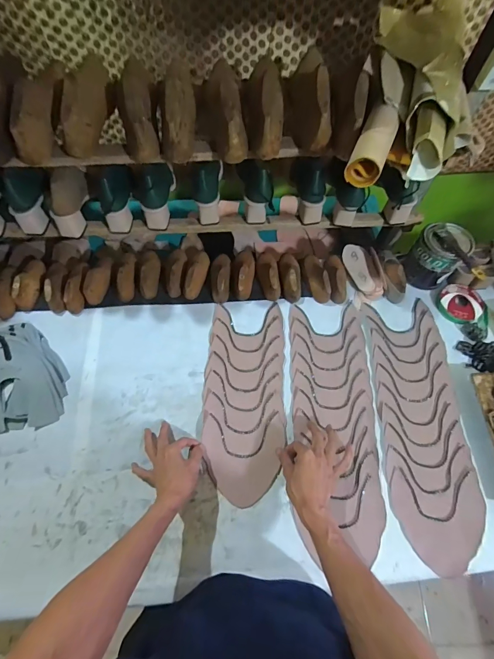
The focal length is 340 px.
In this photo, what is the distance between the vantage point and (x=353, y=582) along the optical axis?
42.0 cm

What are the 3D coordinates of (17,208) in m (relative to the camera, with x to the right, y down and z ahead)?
(-0.486, -0.257, 0.718)

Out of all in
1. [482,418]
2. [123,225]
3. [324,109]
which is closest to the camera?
[324,109]

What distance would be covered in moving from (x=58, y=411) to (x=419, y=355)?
2.595ft

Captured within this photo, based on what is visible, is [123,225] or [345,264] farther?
[345,264]

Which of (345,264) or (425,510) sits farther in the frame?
(345,264)

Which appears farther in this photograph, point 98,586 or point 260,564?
point 260,564

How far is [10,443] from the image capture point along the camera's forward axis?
26.69 inches

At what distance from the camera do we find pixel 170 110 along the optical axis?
1.794 feet

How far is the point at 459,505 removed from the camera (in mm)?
628

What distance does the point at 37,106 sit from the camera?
57.1cm

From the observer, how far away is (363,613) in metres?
0.391

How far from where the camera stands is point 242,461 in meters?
0.666

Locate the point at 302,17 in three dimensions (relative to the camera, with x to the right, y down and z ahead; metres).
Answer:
(0.117, -0.657, 0.714)

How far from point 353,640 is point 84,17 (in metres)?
1.143

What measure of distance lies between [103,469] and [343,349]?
1.830 ft

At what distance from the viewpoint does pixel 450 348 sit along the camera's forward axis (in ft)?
2.526

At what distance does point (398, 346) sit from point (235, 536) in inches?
20.68

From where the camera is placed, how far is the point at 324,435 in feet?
2.090

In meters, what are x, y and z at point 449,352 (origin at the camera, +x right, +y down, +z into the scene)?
(0.457, 0.052, 0.766)

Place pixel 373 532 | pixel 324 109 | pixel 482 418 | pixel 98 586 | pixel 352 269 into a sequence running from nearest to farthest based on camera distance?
pixel 98 586 → pixel 324 109 → pixel 373 532 → pixel 482 418 → pixel 352 269

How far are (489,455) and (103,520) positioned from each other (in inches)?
29.16

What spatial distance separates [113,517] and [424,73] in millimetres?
913
